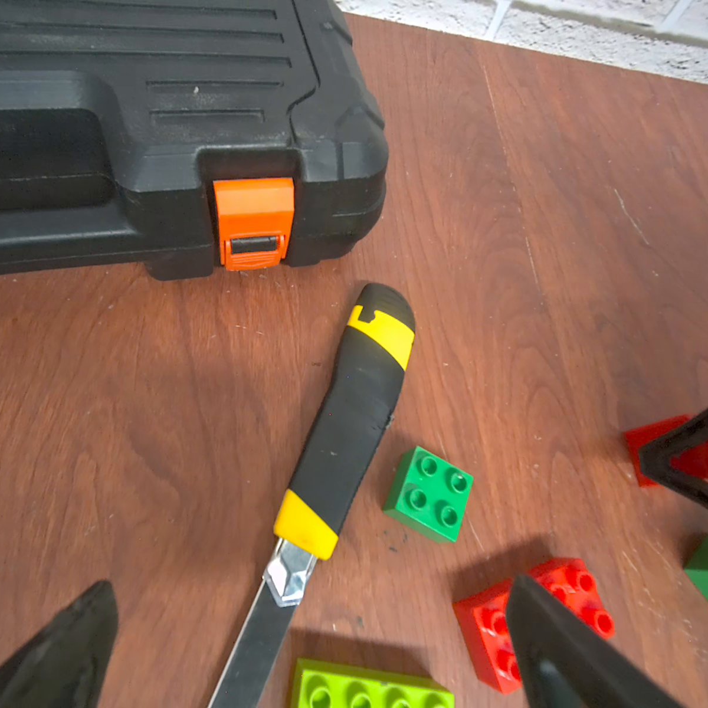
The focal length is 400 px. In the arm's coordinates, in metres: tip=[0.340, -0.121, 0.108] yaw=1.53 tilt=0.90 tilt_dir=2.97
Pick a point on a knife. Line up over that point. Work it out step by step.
Knife: at (360, 418)
Going straight down, the gripper lands at: (284, 572)
Offset right in the image ≈ 0.035 m
Offset up in the image ≈ 0.065 m
Image right, in the arm's axes = (cos(yaw), sin(yaw)) = (cos(1.53), sin(1.53)) = (0.041, 0.999)
Image up, in the arm's axes = (-sin(yaw), cos(yaw)) = (-0.999, 0.041)
Move = offset right × image right + offset up × image up = 0.035 × (0.041, 0.999) + 0.065 × (-0.999, 0.041) = (-0.064, 0.038) m
New position = tip + move = (0.340, -0.121) + (-0.064, 0.038) = (0.276, -0.083) m
Length of the move = √((-0.064)² + 0.038²) = 0.074 m
Lined up before the move (within 0.02 m)? 0.074 ≥ 0.02, so no
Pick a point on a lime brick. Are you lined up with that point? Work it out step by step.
Lime brick: at (371, 687)
Going straight down, the gripper lands at: (284, 572)
Offset right in the image ≈ 0.036 m
Offset up in the image ≈ -0.038 m
Image right, in the arm's axes = (cos(yaw), sin(yaw)) = (cos(1.53), sin(1.53)) = (0.041, 0.999)
Image up, in the arm's axes = (-sin(yaw), cos(yaw)) = (-0.999, 0.041)
Move = offset right × image right + offset up × image up = 0.036 × (0.041, 0.999) + (-0.038) × (-0.999, 0.041) = (0.039, 0.034) m
New position = tip + move = (0.340, -0.121) + (0.039, 0.034) = (0.379, -0.087) m
Length of the move = √(0.039² + 0.034²) = 0.052 m
Lined up (within 0.02 m)? 0.052 ≥ 0.02, so no
